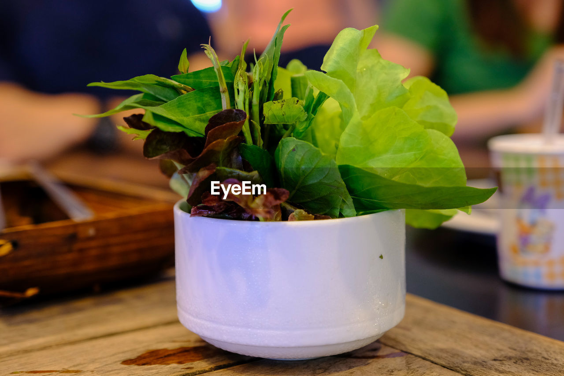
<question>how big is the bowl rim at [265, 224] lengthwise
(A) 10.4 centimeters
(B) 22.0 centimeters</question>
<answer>A</answer>
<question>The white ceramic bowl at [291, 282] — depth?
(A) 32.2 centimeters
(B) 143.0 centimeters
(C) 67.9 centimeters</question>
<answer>A</answer>
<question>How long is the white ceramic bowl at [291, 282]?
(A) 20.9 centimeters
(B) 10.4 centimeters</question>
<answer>B</answer>
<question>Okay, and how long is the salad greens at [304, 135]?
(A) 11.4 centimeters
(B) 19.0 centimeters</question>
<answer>B</answer>
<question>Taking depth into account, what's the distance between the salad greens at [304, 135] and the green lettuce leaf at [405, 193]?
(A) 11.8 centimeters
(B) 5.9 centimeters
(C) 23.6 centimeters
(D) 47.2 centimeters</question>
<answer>B</answer>
